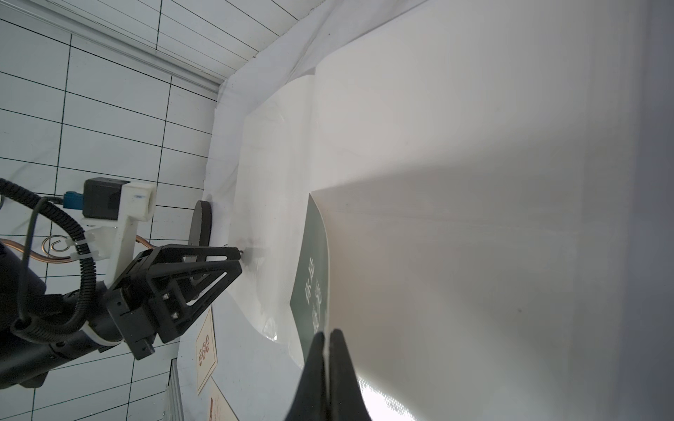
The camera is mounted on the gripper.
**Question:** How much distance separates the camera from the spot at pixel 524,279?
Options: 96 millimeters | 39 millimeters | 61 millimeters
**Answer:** 96 millimeters

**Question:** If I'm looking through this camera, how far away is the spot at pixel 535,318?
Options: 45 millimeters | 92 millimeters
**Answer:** 92 millimeters

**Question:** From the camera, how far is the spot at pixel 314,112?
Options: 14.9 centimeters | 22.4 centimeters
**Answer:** 22.4 centimeters

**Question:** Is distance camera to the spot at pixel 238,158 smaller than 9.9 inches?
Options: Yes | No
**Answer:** No

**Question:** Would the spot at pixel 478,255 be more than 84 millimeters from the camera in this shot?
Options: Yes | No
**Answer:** Yes

